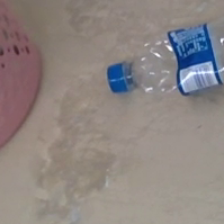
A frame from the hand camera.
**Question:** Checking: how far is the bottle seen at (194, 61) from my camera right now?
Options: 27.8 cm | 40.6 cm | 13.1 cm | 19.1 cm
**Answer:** 40.6 cm

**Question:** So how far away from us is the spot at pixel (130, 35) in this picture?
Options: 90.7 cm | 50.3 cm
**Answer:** 50.3 cm

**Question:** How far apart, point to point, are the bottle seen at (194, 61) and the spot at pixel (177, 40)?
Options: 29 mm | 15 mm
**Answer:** 29 mm

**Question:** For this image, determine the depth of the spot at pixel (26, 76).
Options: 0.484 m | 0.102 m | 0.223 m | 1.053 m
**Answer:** 0.484 m

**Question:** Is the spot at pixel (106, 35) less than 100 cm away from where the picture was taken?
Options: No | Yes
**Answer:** Yes

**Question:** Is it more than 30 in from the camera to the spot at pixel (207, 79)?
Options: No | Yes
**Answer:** No

